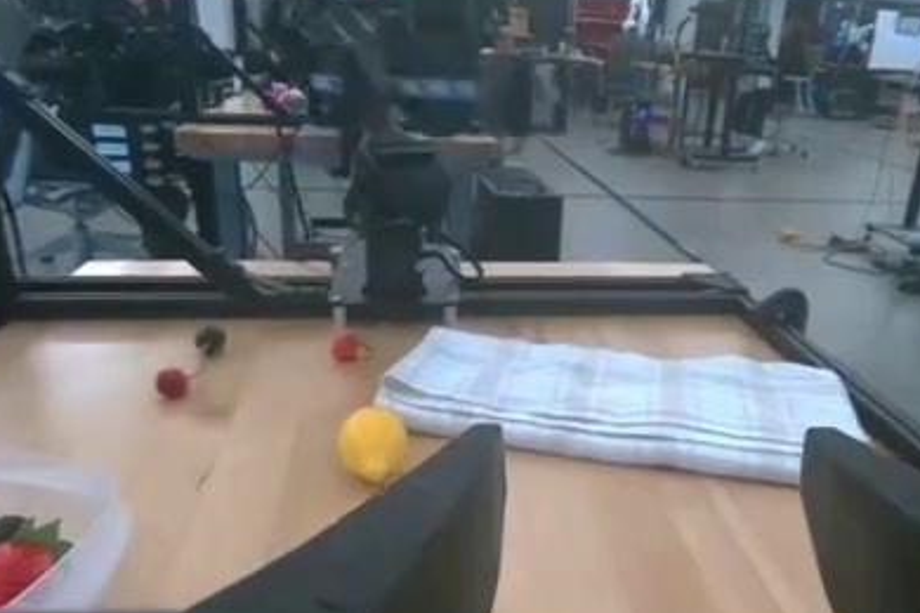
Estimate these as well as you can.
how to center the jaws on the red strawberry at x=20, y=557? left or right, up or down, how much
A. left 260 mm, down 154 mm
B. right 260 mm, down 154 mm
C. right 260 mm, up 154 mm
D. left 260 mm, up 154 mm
A. left 260 mm, down 154 mm
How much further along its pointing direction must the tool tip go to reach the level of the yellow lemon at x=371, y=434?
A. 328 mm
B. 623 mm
A. 328 mm
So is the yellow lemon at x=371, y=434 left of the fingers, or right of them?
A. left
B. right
A. left
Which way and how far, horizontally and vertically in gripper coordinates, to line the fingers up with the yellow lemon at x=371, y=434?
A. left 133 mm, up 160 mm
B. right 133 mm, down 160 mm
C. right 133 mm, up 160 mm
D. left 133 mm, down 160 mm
D. left 133 mm, down 160 mm
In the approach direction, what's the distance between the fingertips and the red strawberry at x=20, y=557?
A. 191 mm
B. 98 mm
A. 191 mm
